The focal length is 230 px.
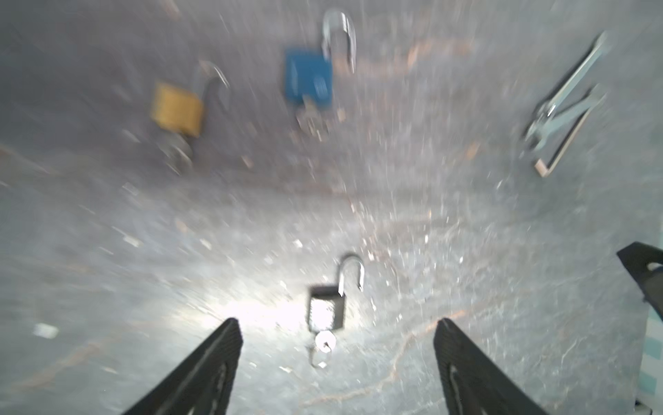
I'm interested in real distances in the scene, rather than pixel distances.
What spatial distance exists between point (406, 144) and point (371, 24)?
107mm

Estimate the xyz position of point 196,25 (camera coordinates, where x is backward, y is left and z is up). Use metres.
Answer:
(-0.171, 0.103, 0.121)

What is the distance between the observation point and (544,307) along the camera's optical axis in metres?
0.304

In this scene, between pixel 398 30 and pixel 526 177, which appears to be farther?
pixel 526 177

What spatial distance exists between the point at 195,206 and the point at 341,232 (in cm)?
12.1

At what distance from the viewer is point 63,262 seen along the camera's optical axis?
15.5 cm

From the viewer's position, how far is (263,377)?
0.198 meters

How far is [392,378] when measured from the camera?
0.237 metres

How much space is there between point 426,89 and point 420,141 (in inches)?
1.94

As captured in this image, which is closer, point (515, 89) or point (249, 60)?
point (249, 60)

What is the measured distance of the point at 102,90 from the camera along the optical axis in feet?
0.512

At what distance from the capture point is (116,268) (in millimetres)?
163

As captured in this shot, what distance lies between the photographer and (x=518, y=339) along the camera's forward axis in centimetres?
29.1

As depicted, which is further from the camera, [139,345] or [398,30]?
[398,30]

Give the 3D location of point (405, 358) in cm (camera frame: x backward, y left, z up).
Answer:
(-24.1, -7.3, -15.3)

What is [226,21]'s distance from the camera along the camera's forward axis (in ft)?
0.578

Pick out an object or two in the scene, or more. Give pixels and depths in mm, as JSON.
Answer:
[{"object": "key", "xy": [325, 339], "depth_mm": 213}, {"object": "small black padlock", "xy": [325, 309], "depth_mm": 211}]

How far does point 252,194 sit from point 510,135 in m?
0.293
